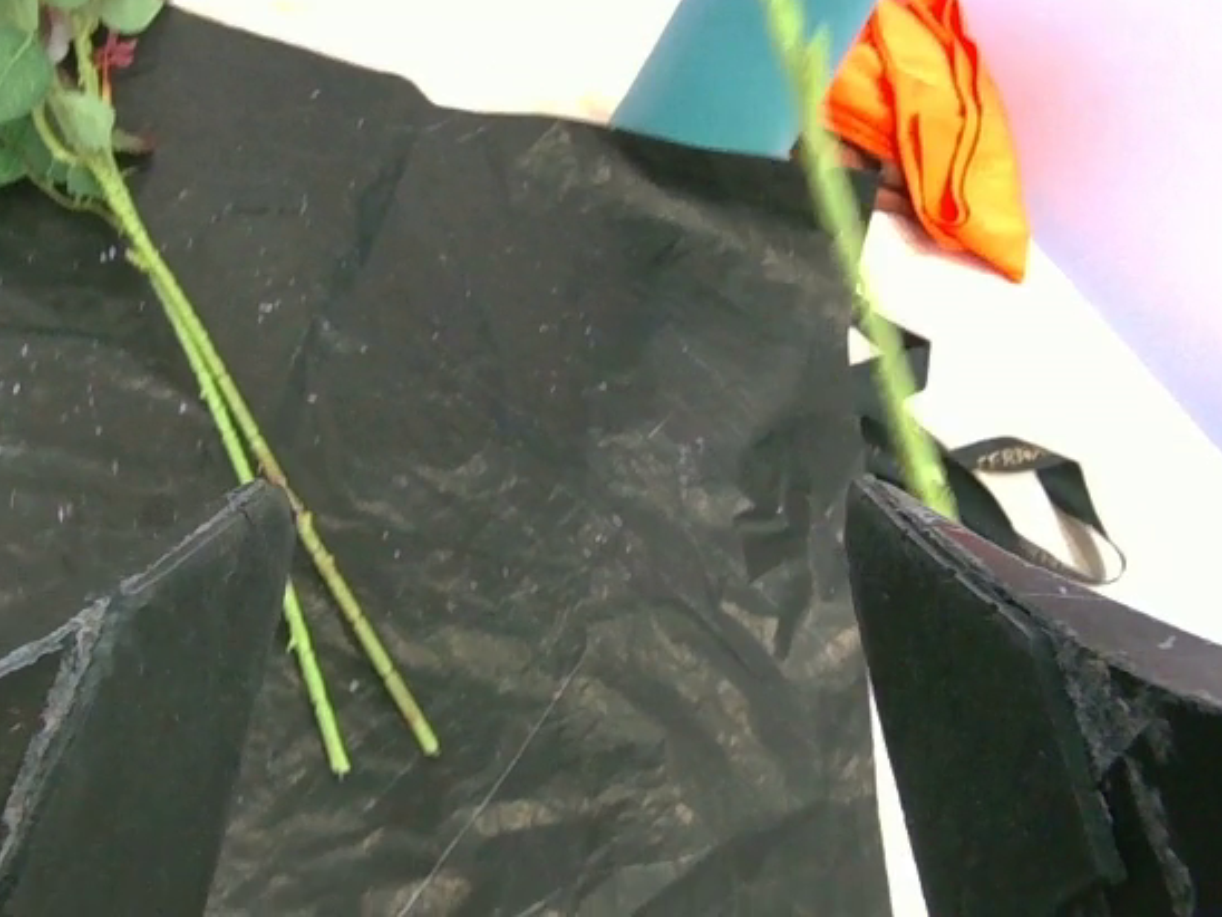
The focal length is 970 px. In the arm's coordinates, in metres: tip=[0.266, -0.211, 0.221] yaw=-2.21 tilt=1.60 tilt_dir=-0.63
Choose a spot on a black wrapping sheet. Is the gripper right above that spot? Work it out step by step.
Black wrapping sheet: at (518, 302)
Spot straight below the gripper: (317, 865)
Offset right in the image: about 0.051 m
Offset up in the image: about 0.255 m
Image right, in the arm's axes = (cos(yaw), sin(yaw)) = (cos(-2.21), sin(-2.21)) = (-0.597, -0.803)
Image up, in the arm's axes = (-sin(yaw), cos(yaw)) = (0.803, -0.597)
Move = offset right * image right + offset up * image up = 0.051 * (-0.597, -0.803) + 0.255 * (0.803, -0.597) = (0.174, -0.193) m
Target = tip + move = (0.266, -0.211) + (0.174, -0.193) = (0.440, -0.404) m
Distance to move = sqrt(0.174^2 + (-0.193)^2) = 0.260 m
Lined up (within 0.02 m)? 0.260 >= 0.02, so no
